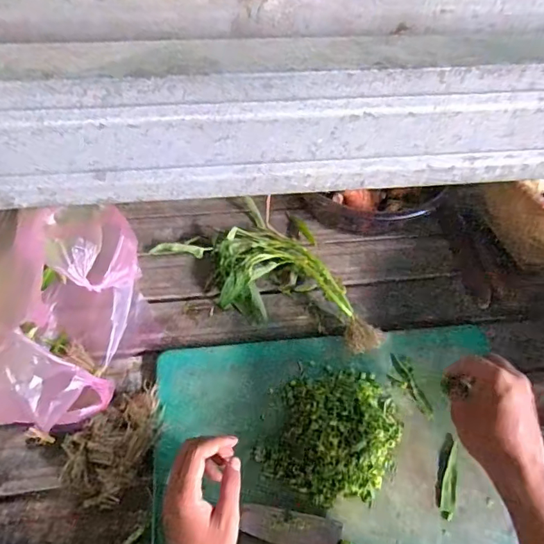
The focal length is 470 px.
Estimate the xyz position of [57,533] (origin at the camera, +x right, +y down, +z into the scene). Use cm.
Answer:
(-23.1, 28.1, 50.5)

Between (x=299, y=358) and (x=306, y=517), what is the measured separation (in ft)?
0.605

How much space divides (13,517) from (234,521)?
255mm

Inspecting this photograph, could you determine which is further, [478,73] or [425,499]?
[425,499]

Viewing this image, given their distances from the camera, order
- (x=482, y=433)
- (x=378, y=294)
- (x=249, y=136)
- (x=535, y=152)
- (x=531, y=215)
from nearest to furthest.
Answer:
(x=249, y=136)
(x=535, y=152)
(x=482, y=433)
(x=531, y=215)
(x=378, y=294)

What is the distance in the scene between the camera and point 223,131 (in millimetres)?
216

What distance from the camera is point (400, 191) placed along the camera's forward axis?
73.4 cm

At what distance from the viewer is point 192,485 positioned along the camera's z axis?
441mm

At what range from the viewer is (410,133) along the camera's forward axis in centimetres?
22.9

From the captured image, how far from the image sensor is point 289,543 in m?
0.492

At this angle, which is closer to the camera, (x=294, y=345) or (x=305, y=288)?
(x=294, y=345)

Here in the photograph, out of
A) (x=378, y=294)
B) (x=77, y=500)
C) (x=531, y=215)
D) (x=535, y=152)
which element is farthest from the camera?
(x=378, y=294)

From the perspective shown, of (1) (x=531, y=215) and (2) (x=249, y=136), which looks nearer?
(2) (x=249, y=136)

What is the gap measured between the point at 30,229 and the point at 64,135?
14.74 inches

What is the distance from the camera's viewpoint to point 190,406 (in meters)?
0.573

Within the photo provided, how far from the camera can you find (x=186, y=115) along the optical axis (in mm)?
206

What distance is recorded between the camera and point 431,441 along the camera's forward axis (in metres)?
0.559

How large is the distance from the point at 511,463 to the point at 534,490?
2.6 cm

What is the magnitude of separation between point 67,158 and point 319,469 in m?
0.435

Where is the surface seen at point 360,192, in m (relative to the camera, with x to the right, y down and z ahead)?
(0.132, -0.119, 0.703)

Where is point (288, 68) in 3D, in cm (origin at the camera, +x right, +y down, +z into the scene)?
(0.7, -8.5, 19.6)

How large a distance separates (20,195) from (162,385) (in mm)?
399

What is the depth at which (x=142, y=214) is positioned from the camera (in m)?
0.748
